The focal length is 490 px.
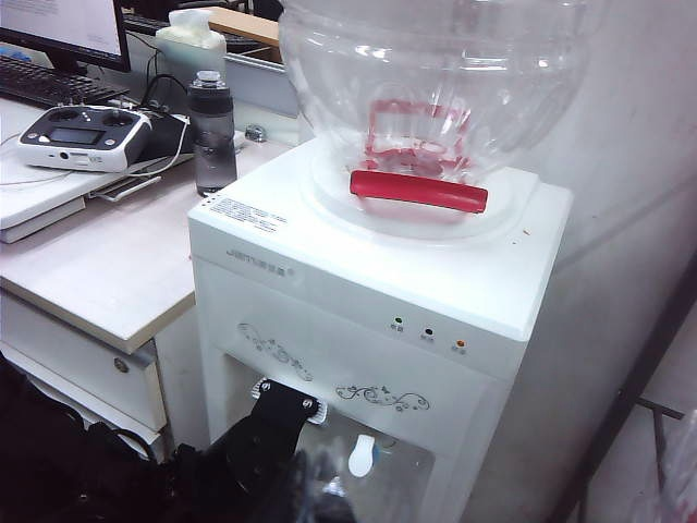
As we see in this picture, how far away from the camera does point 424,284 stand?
0.374 meters

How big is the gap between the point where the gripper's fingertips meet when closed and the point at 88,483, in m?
0.268

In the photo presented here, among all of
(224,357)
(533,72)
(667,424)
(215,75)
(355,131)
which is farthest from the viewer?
(215,75)

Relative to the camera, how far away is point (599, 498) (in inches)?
28.70

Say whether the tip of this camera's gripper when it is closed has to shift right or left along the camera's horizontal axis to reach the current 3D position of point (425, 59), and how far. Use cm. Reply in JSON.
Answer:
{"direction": "right", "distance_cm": 5.5}

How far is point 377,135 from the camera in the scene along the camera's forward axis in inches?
14.64

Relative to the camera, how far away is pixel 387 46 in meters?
0.325

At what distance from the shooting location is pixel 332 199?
435mm

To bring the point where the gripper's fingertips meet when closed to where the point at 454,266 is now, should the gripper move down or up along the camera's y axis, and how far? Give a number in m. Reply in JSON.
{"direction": "up", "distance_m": 0.032}

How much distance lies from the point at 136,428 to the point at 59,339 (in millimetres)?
164

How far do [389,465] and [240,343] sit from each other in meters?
0.207

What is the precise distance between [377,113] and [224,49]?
966mm

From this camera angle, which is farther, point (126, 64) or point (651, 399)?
point (126, 64)

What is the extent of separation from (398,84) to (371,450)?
30.7cm

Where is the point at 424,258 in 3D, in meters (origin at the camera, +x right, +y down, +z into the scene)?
(0.056, -0.001, 0.399)

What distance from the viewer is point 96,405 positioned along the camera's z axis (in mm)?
722

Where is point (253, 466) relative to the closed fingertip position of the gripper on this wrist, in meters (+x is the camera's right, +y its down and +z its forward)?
(-0.060, 0.102, 0.239)

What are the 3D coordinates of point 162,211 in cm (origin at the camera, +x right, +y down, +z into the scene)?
(-31.8, -8.0, 82.3)

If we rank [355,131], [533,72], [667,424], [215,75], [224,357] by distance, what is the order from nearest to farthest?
[533,72], [355,131], [224,357], [667,424], [215,75]

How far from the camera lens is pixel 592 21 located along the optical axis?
0.351 m

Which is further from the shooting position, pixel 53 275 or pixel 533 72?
pixel 53 275

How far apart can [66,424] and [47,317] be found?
1.425ft

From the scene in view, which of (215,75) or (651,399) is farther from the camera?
(215,75)

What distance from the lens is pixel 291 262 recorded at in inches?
15.70

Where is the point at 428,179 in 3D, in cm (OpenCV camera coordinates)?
(5.8, -6.3, 38.8)

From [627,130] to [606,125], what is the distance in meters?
0.021

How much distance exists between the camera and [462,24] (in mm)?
308
